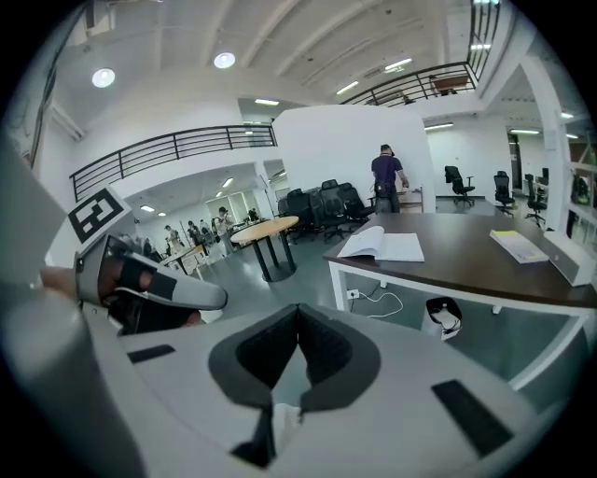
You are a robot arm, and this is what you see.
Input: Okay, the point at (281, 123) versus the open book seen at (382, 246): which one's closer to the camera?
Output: The open book seen at (382, 246) is closest.
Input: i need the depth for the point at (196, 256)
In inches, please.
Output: Roughly 169.6 inches.
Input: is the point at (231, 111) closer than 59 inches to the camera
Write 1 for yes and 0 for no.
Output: 0
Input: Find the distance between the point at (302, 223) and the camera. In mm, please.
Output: I'd estimate 3066 millimetres.
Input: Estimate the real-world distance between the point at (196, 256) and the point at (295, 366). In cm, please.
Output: About 494.2 centimetres, straight-line.
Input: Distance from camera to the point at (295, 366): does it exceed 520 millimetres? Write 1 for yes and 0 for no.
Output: 1
